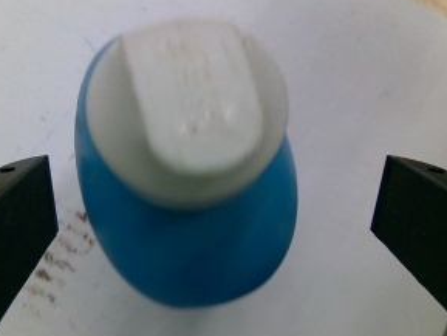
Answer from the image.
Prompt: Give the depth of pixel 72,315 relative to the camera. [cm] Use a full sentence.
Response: Pixel 72,315 is at a depth of 20.7 cm.

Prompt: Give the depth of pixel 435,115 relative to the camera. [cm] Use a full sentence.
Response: Pixel 435,115 is at a depth of 28.0 cm.

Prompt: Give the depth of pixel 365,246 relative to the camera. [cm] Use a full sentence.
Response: Pixel 365,246 is at a depth of 24.5 cm.

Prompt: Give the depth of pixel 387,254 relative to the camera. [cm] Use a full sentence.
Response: Pixel 387,254 is at a depth of 24.5 cm.

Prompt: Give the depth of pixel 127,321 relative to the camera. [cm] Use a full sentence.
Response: Pixel 127,321 is at a depth of 21.1 cm.

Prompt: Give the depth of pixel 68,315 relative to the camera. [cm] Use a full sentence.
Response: Pixel 68,315 is at a depth of 20.7 cm.

